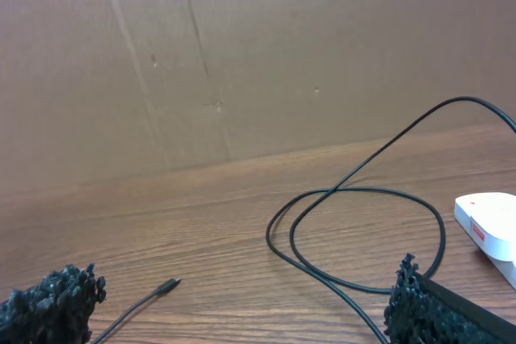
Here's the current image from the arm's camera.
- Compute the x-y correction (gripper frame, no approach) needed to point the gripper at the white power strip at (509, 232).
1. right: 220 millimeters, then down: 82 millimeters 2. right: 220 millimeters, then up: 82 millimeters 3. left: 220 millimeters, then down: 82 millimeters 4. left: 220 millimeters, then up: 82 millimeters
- 1
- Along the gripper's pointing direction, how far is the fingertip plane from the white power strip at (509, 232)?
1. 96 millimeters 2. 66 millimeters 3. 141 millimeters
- 3
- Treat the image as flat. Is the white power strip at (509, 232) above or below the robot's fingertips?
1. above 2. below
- 1
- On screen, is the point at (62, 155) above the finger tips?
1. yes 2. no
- 1
